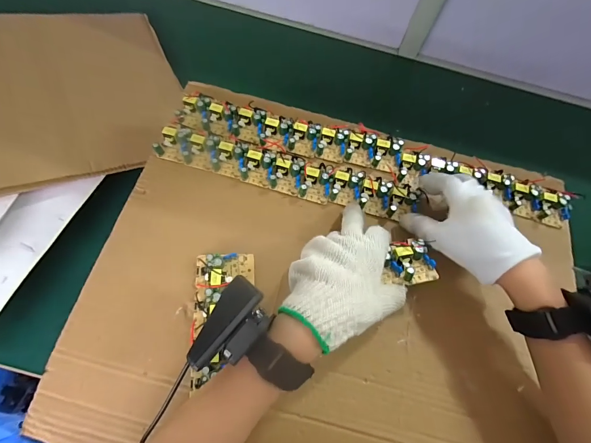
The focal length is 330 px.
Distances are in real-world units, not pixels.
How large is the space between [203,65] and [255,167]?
0.57 m

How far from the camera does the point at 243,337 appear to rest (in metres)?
0.24

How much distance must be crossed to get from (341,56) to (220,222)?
639 mm

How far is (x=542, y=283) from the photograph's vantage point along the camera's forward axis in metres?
0.28

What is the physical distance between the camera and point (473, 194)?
320 millimetres

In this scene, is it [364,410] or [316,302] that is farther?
[364,410]

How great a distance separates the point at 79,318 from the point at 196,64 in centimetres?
69.8

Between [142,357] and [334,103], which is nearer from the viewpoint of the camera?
[142,357]

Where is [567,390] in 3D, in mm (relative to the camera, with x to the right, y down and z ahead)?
(223, 138, 270)

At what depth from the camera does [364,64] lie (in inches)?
31.54

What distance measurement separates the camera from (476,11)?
0.64 metres

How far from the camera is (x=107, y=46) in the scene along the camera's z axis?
0.64 m

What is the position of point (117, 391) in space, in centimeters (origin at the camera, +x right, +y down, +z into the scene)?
(-16.3, 15.7, 30.3)

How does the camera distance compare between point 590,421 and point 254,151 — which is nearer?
point 590,421

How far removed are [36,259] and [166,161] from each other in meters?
0.26

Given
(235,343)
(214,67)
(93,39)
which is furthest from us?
(214,67)

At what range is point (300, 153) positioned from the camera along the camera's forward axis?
0.41 meters

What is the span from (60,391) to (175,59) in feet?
2.48

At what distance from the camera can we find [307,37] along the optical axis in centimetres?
81.6

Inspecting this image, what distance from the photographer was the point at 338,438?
0.977 feet

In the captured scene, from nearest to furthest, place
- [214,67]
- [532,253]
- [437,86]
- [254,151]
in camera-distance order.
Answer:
1. [532,253]
2. [254,151]
3. [437,86]
4. [214,67]

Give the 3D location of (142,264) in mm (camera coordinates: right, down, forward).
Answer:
(-157, 44, 337)

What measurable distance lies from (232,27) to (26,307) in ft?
2.37
